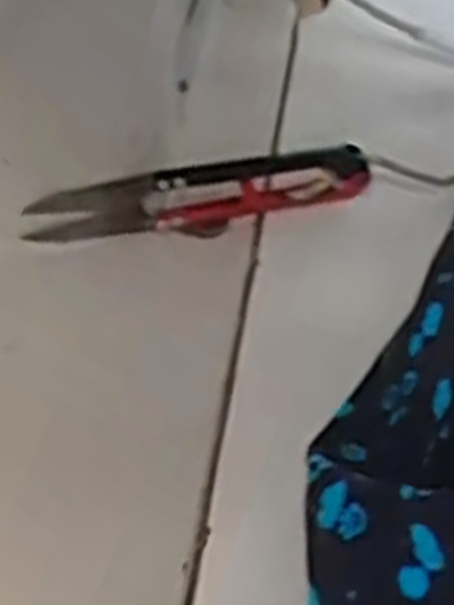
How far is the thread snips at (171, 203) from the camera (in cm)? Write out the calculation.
Edges: (26, 233), (369, 184)
True size ~ 10.6 cm
Size in pixels = sqrt((369 - 26)**2 + (233 - 184)**2) = 346 px
Focal length ~ 1170 px
Depth = focal length * true size / size in pixels = 1170 * 10.6 / 346 = 35.8 cm
